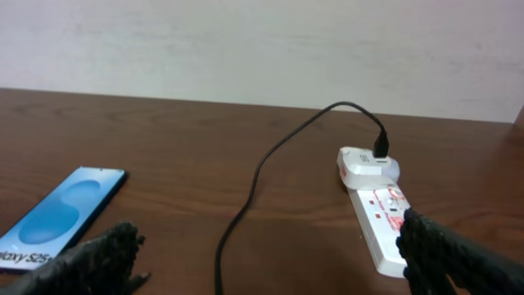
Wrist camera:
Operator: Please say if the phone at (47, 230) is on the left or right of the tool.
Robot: left
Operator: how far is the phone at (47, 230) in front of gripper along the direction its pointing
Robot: 13.9 centimeters
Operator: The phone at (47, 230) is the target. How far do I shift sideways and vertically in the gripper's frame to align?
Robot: 22.1 centimeters left, 12.2 centimeters down
